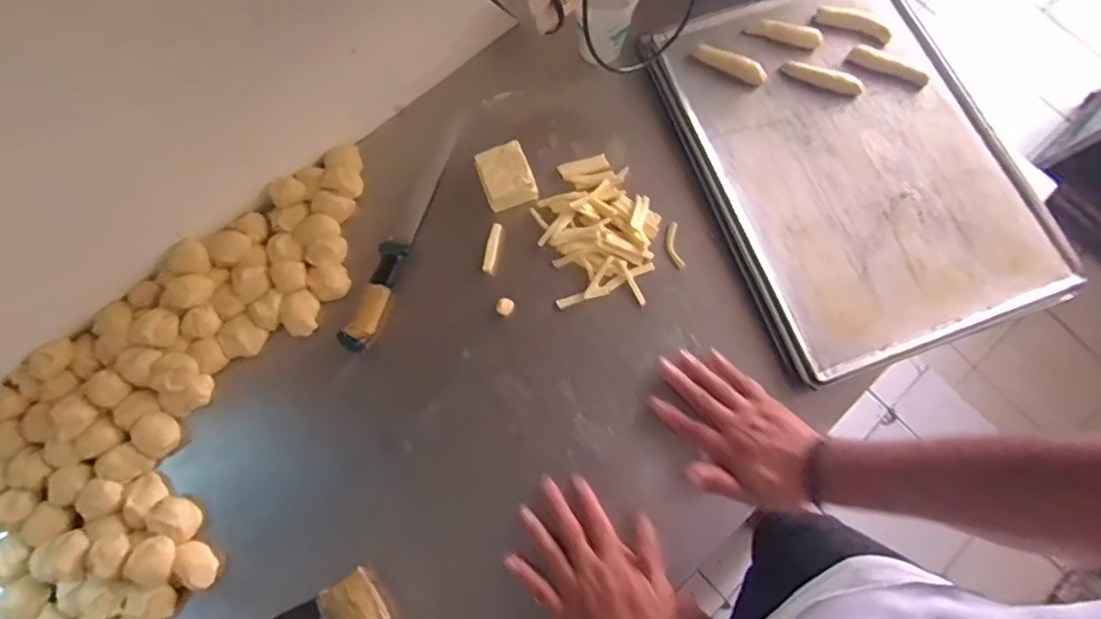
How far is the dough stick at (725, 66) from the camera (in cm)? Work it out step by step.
Opposite edges: (696, 47), (766, 79)
Physical span ~ 9.3 cm
Apparent span = sqrt((766 - 696)**2 + (79 - 47)**2) = 77 px
Focal length ~ 580 px
Distance from the camera = focal length * physical span / apparent span = 580 * 9.3 / 77 = 70.1 cm
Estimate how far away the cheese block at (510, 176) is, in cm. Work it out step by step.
Opposite edges: (496, 146), (518, 206)
Physical span ~ 7.4 cm
Apparent span = sqrt((518 - 496)**2 + (206 - 146)**2) = 64 px
Distance from the camera = focal length * physical span / apparent span = 580 * 7.4 / 64 = 67.1 cm
